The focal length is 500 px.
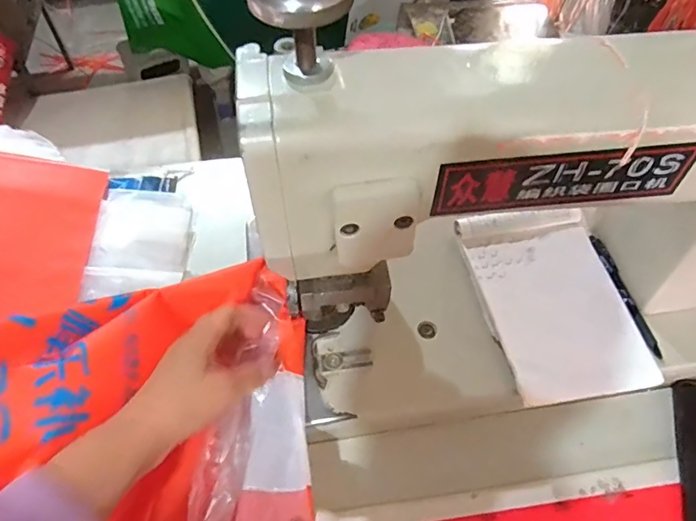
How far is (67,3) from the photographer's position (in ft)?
6.632

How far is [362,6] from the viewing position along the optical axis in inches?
59.92

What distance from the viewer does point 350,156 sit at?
10.54 inches

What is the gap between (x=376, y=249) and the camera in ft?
1.053

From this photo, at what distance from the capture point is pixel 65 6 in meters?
2.004

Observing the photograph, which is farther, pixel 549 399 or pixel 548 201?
pixel 549 399

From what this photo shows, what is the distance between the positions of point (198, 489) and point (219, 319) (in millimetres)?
124

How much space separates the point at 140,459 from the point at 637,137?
0.359 m

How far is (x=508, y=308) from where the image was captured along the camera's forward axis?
46.3cm

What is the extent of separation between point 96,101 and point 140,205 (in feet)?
3.942

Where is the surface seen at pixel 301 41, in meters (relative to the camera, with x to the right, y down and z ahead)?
(-0.025, -0.118, 0.267)

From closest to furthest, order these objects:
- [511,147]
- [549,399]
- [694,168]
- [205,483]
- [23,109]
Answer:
[511,147] → [694,168] → [205,483] → [549,399] → [23,109]

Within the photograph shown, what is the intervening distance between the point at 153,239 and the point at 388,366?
0.308 meters

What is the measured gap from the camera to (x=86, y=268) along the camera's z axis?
1.694ft

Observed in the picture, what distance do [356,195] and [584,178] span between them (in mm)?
145

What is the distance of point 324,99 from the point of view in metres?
0.272

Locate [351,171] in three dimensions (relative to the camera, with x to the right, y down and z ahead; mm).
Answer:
(2, -50, 276)

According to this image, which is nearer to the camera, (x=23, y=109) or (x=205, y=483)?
(x=205, y=483)

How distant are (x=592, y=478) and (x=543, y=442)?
0.047m

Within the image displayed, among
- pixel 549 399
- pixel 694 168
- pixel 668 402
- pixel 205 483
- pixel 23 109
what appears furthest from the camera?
pixel 23 109

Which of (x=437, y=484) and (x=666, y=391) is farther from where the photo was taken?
(x=666, y=391)

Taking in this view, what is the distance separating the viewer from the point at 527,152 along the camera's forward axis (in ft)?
0.933

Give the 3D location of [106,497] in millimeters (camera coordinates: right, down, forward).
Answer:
(-145, 143, 298)
